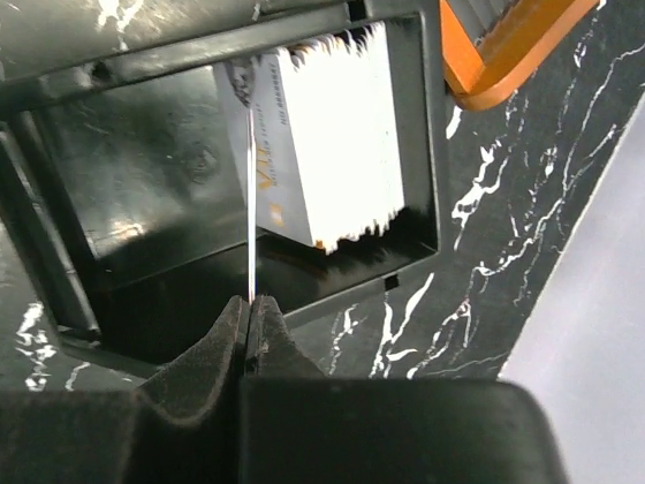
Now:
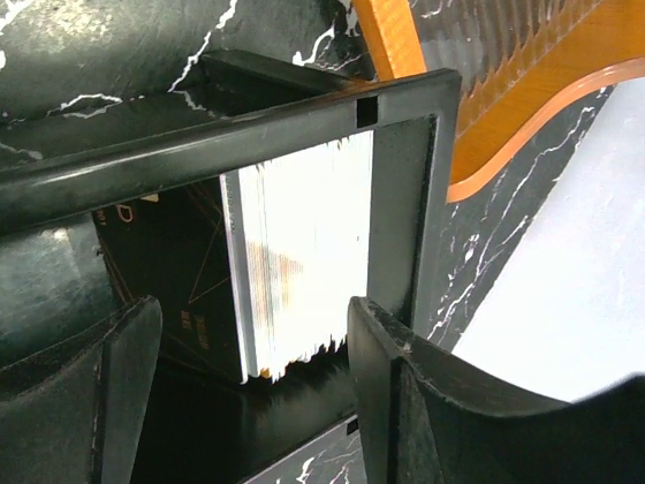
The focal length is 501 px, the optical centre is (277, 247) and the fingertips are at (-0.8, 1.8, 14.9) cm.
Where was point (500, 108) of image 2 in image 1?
[535, 16]
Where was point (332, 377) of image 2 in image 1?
[381, 258]
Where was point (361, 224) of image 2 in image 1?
[386, 118]
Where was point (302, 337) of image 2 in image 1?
[351, 217]
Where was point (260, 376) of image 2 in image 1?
[315, 246]
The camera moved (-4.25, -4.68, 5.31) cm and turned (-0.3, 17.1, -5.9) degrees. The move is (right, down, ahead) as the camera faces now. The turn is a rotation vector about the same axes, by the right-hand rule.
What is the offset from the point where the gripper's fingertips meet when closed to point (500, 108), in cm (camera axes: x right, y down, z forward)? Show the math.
Match in image 1: (535, 16)
Lens distortion: small
With the camera's turn undone = (535, 16) rotated by (0.3, -17.1, 5.9) degrees = (387, 54)
Parallax in x = 387 - 500 = -113 px
Pixels from centre = 387 - 277 = 110 px
Depth = (focal length * move right - pixels from centre * move ahead) / parallax = (501 * (-4.25) - 110 * 5.31) / (-113) = (-2129.25 - 584.1) / (-113) = -2713.35 / (-113) = 24.0 cm
Right of the camera = (x - centre x) * depth / focal length = (500 - 277) * 24.0 / 501 = 10.7 cm
Down from the camera = (y - centre y) * depth / focal length = (108 - 247) * 24.0 / 501 = -6.7 cm
Offset = (right, down, depth) - fingertips = (10.7, -6.7, 24.0) - (-0.8, 1.8, 14.9) = (11.5, -8.5, 9.1) cm
If I closed now, would that point be between the fingertips? no
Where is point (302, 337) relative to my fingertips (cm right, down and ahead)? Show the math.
Match in image 1: (351, 217)
Lens distortion: small
With the camera's turn undone = (351, 217) rotated by (0.3, -17.1, 5.9) degrees = (203, 214)
Parallax in y = 214 - 337 = -123 px
Pixels from centre = 214 - 247 = -33 px
Depth = (focal length * move down - pixels from centre * move ahead) / parallax = (501 * (-4.68) - (-33) * 5.31) / (-123) = (-2344.68 - (-175.23)) / (-123) = -2169.45 / (-123) = 17.6 cm
Right of the camera = (x - centre x) * depth / focal length = (302 - 277) * 17.6 / 501 = 0.9 cm
Down from the camera = (y - centre y) * depth / focal length = (337 - 247) * 17.6 / 501 = 3.2 cm
Offset = (right, down, depth) - fingertips = (0.9, 3.2, 17.6) - (-0.8, 1.8, 14.9) = (1.7, 1.4, 2.7) cm
If I closed now, would that point be between the fingertips? no
